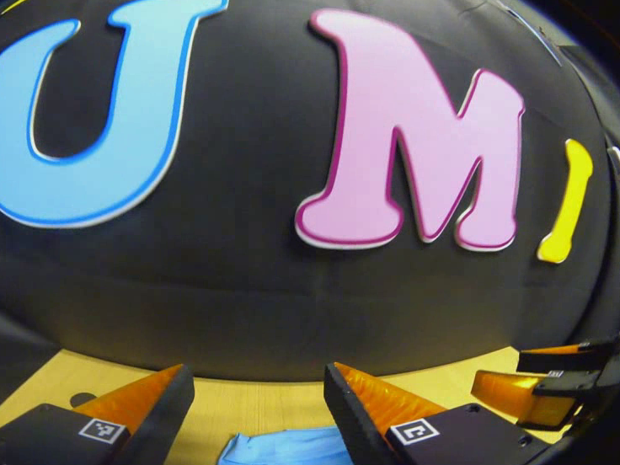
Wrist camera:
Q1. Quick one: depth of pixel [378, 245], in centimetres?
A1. It's roughly 27.8 centimetres from the lens.

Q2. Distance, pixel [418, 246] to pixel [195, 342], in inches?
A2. Best guess: 11.9 inches.

